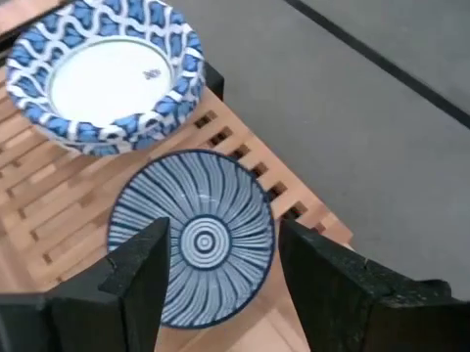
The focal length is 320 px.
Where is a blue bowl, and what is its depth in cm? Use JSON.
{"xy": [194, 187], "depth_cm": 24.5}
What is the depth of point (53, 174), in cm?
32.7
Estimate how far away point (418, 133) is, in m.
1.38
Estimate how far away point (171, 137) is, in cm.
33.3
